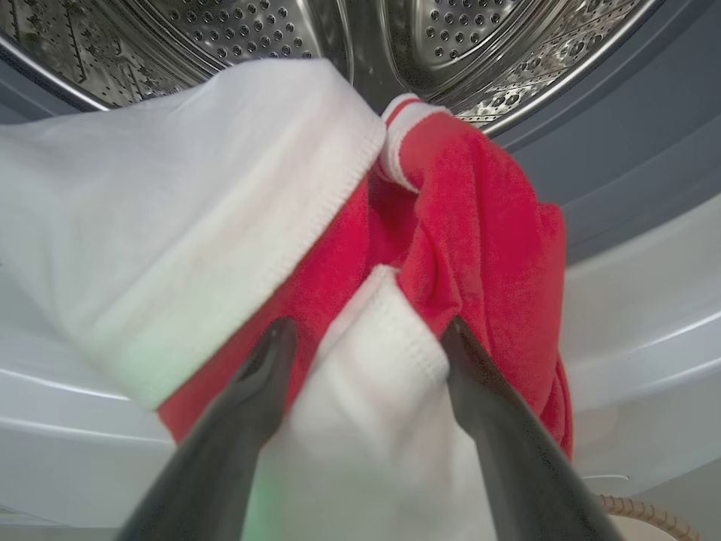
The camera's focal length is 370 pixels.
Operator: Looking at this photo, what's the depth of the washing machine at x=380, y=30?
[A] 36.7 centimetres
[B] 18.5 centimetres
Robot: A
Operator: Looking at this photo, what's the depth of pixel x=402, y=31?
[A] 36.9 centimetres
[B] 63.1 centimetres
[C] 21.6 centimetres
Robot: A
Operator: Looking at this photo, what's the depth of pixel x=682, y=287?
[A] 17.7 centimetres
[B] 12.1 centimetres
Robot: B
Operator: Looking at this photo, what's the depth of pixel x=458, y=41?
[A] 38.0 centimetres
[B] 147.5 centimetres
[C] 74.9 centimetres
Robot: A
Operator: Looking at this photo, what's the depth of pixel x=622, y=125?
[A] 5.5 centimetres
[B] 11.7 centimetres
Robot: B
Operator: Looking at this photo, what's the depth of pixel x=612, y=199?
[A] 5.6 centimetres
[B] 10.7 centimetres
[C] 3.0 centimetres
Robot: B
